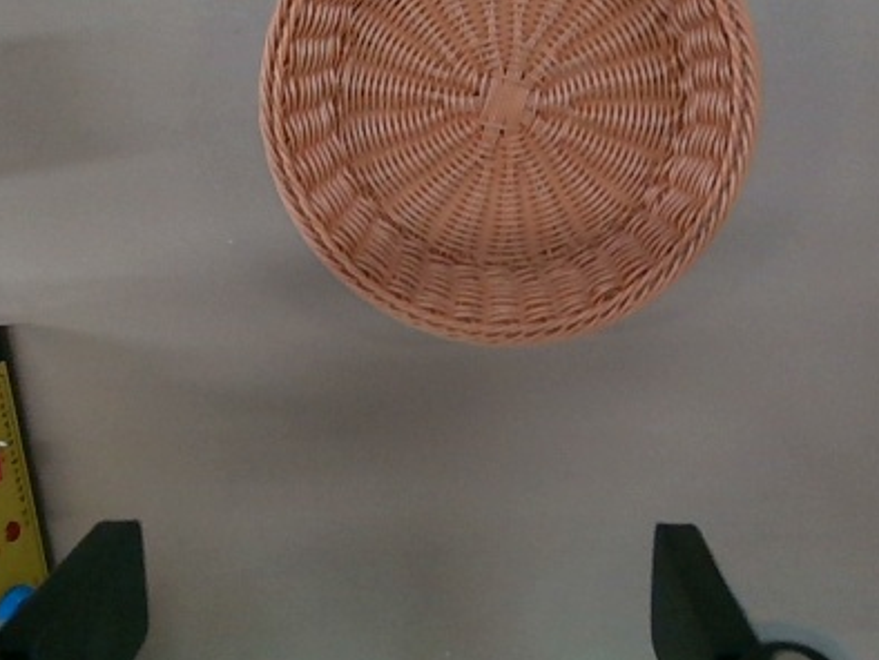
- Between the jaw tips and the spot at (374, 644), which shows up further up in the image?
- the jaw tips
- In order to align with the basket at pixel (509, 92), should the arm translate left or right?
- right
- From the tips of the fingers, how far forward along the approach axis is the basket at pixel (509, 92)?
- 405 millimetres
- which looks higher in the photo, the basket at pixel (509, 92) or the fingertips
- the basket at pixel (509, 92)
